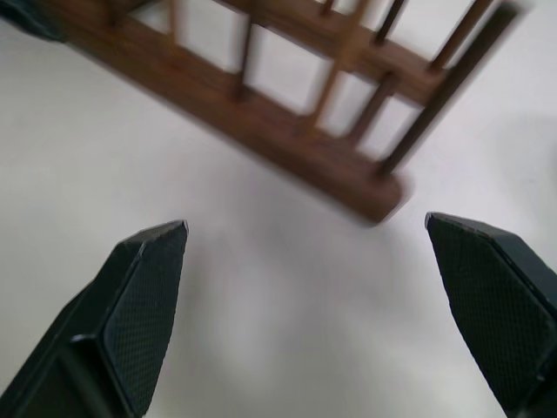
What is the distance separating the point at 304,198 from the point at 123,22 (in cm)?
12.8

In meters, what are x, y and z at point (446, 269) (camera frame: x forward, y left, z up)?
(0.092, -0.046, -0.016)

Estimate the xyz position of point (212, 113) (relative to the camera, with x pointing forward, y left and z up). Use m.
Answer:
(0.161, 0.029, 0.044)

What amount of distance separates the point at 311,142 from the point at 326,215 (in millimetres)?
33

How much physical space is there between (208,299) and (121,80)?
0.395 ft

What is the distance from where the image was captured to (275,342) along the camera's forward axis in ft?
0.40

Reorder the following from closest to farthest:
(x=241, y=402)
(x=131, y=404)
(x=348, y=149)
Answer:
(x=131, y=404)
(x=241, y=402)
(x=348, y=149)

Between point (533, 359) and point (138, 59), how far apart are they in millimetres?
179

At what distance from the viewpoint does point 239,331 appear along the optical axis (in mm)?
120

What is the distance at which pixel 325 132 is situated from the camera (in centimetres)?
15.6

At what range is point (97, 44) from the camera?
16.9 centimetres

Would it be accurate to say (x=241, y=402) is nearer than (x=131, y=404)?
No

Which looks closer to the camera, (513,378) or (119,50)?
(513,378)

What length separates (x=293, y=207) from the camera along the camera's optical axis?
0.15 metres

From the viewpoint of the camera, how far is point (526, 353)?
6.2 cm

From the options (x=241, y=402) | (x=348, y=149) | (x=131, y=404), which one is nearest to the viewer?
(x=131, y=404)

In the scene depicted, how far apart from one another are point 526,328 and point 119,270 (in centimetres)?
7.7

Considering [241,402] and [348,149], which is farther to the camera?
[348,149]

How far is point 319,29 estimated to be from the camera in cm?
19.5

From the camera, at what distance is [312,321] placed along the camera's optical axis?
12.6 centimetres

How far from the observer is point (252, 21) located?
128mm

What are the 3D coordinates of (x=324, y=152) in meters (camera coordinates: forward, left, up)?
(0.150, -0.022, 0.024)

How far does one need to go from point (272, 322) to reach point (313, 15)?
169mm
